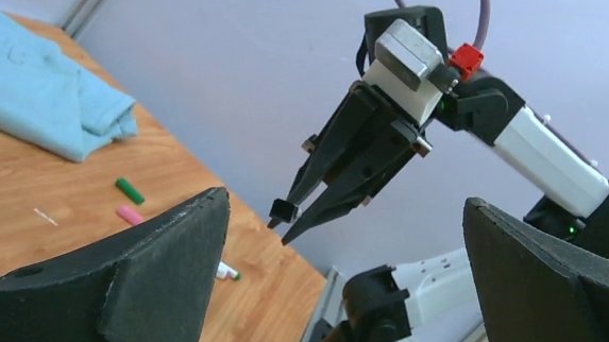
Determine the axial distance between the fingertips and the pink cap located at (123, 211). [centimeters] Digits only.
17.3
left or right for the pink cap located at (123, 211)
left
